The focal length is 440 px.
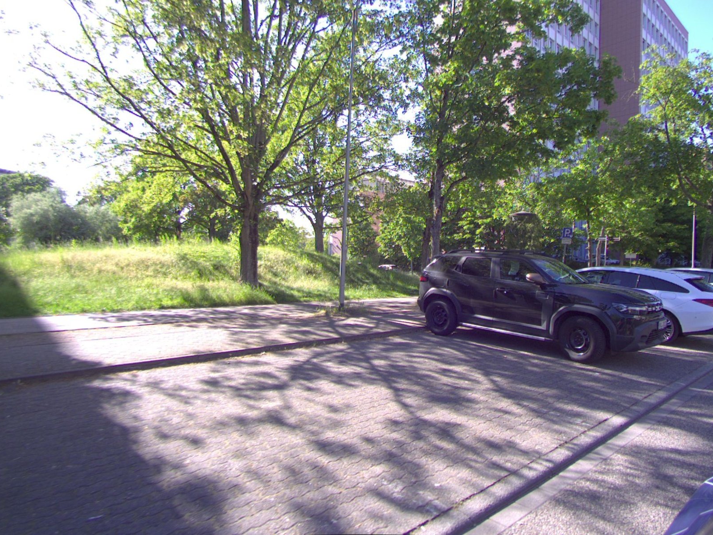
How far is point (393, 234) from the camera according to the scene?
50206 mm

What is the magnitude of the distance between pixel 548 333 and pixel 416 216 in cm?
1465

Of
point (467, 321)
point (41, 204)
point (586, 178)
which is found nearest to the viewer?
point (467, 321)

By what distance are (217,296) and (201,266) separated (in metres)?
4.39

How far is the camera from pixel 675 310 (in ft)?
27.1

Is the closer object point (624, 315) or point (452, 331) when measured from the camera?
point (624, 315)

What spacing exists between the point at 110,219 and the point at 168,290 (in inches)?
1804

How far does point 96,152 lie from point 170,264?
4341 millimetres

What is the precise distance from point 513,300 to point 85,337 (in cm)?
696

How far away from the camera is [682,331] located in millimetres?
8227

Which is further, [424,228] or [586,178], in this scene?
[424,228]

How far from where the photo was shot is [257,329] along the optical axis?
26.5 feet

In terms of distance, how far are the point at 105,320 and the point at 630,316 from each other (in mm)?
9133

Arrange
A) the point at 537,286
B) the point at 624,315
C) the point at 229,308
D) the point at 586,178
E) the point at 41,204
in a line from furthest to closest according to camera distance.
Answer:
the point at 41,204 > the point at 586,178 > the point at 229,308 > the point at 537,286 > the point at 624,315

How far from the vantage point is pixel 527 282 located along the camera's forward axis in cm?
736

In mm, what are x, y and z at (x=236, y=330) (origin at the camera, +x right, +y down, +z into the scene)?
(-2112, 1060, 7849)

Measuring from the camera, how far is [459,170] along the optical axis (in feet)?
42.6

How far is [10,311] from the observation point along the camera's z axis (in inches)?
375

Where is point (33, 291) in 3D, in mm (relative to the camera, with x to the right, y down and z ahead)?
(-7907, 573, 10999)

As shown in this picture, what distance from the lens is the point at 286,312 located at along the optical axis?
10.6 meters

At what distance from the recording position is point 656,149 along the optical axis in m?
16.1

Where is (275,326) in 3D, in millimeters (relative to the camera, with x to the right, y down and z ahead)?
(-1514, 1057, 8342)

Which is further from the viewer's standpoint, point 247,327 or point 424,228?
point 424,228
